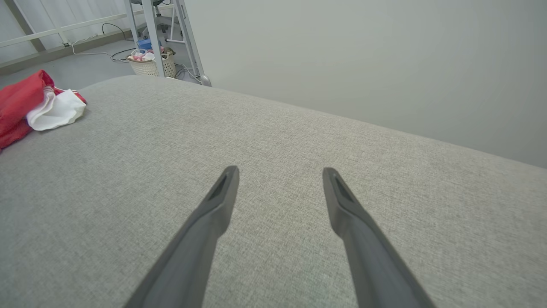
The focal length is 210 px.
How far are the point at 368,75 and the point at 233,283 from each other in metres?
0.43

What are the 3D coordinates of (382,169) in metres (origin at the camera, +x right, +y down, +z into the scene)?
(0.105, 0.016, 0.199)

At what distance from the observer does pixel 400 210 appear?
0.16 m

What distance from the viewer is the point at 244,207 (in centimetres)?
17.0

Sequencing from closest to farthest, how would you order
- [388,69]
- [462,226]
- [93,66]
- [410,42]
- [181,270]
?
[181,270], [462,226], [410,42], [388,69], [93,66]

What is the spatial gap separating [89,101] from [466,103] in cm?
65.9

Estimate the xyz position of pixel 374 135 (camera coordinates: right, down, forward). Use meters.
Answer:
(0.122, -0.020, 0.248)

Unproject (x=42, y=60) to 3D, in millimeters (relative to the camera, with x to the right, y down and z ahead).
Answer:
(-2313, -933, 1970)

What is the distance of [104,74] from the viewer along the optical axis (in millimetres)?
1590

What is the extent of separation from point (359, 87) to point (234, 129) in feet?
1.04

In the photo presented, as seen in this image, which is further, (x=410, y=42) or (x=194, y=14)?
(x=194, y=14)

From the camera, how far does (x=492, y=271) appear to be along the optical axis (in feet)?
0.41

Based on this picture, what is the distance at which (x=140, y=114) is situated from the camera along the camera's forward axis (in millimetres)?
304

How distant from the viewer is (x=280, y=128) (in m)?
0.26

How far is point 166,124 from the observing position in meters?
0.28

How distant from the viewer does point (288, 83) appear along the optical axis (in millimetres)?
550

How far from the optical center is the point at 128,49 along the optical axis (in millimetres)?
2106

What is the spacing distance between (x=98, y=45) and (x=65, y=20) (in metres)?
0.36

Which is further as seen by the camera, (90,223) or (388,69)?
(388,69)

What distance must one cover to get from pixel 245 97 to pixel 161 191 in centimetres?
20.8

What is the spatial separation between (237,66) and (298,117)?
423mm

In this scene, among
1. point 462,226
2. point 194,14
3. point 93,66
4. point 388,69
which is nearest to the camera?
point 462,226
